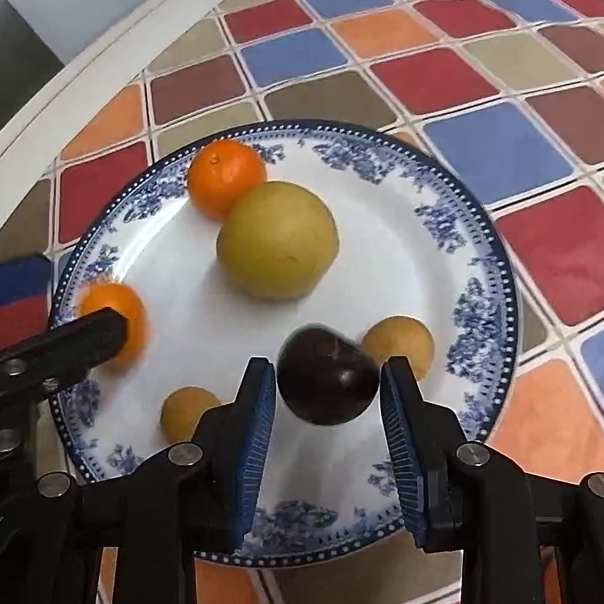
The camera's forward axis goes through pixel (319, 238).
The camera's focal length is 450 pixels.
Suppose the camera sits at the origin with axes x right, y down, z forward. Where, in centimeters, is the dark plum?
(0.0, 3.5, 11.4)
